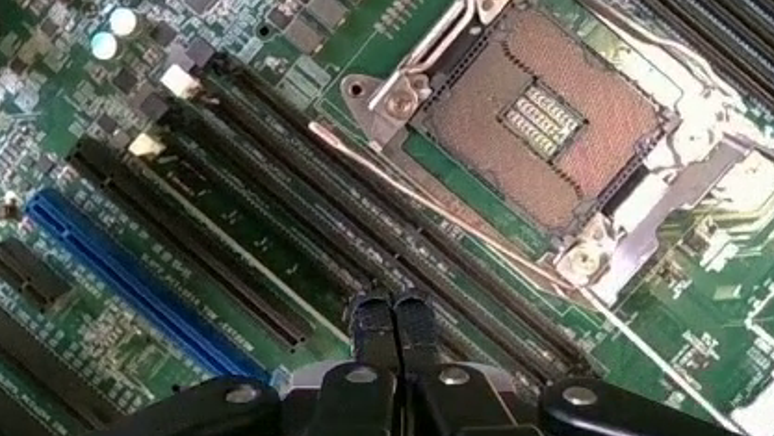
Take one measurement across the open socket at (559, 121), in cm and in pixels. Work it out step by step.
True size ≈ 8.4 cm
Endpoints: (439, 20), (669, 213)
Size in the image = √((669 − 439)² + (213 − 20)²) = 300 px
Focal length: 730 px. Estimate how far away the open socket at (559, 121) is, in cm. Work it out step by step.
Distance = focal length × true size / size in the image = 730 × 8.4 / 300 = 20.4 cm
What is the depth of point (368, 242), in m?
0.214
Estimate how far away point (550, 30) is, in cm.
21.0
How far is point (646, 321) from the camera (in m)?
0.213
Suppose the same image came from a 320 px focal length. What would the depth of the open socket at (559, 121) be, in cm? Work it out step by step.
Distance = focal length × true size / size in the image = 320 × 8.4 / 300 = 9.0 cm
